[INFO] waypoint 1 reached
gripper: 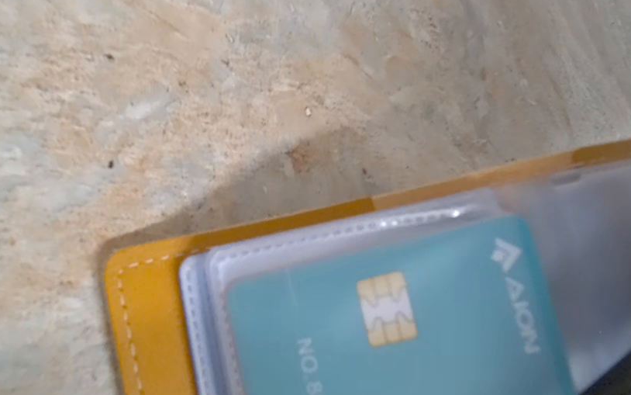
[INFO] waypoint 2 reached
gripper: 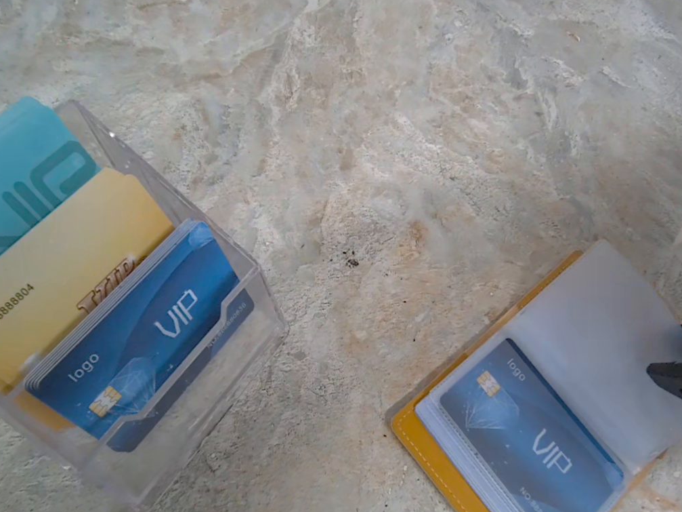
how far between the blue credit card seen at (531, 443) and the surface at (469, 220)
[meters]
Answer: 0.130 m
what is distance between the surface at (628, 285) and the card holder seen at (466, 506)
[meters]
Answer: 0.160 m
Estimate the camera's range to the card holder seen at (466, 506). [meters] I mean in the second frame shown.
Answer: 0.199 m
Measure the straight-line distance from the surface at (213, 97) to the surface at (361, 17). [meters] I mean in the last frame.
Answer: 0.127 m
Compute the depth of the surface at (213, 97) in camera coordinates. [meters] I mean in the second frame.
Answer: 0.306 m
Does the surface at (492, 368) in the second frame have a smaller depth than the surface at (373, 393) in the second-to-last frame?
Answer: no
